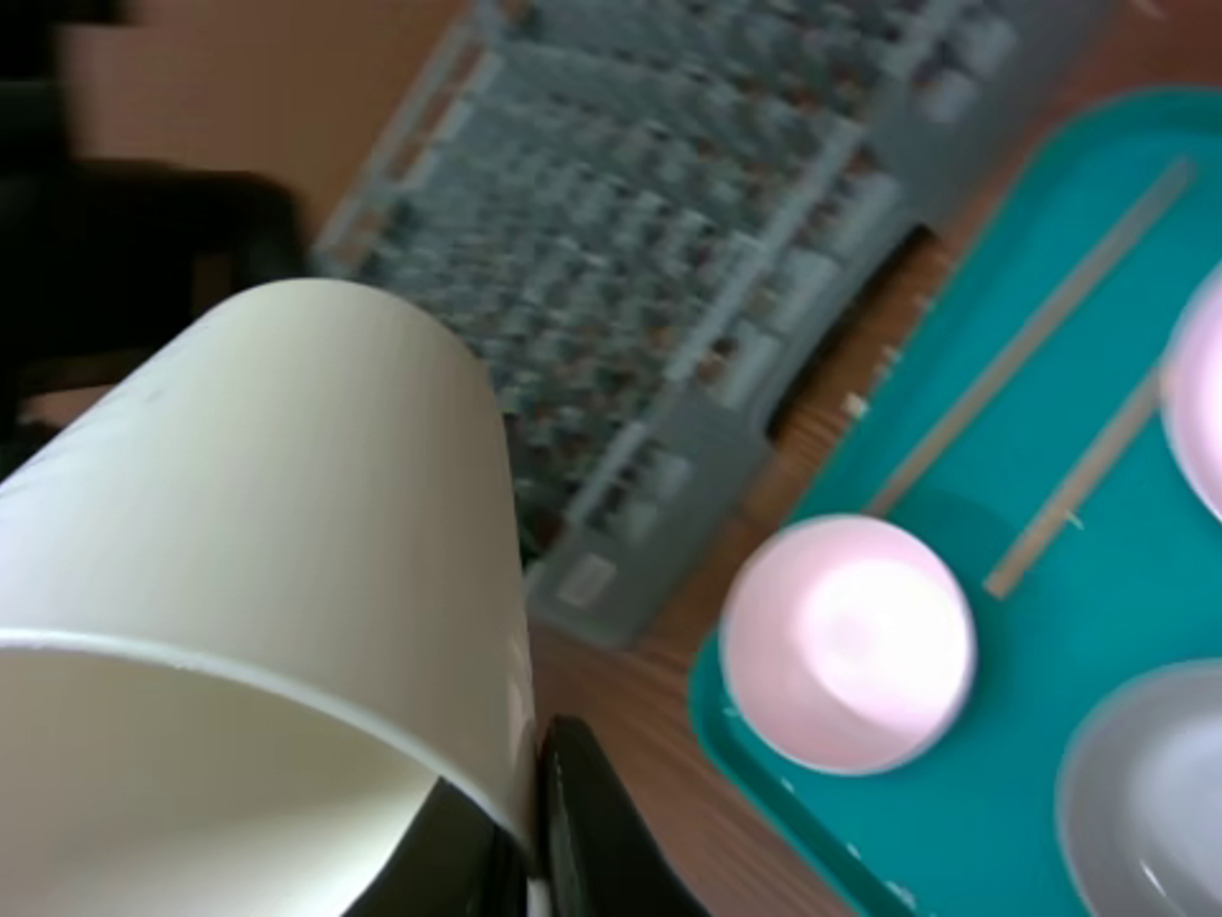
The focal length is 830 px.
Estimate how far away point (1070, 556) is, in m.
0.38
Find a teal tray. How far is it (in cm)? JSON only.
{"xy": [1149, 594], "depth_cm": 35.1}
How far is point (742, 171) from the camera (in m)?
0.57
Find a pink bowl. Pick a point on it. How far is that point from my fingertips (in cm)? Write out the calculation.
Where the fingertips would meet: at (525, 758), depth ~ 9.5 cm
Pink bowl: at (849, 632), depth ~ 41.1 cm
Forward = object depth - fingertip depth = 41.1 - 9.5 = 31.6 cm
Right of the fingertips ~ 16.1 cm
Down from the fingertips ~ 5.4 cm
Total distance = sqrt(forward**2 + right**2 + down**2) = sqrt(31.6**2 + 16.1**2 + 5.4**2) = 35.9 cm
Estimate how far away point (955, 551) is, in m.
0.41
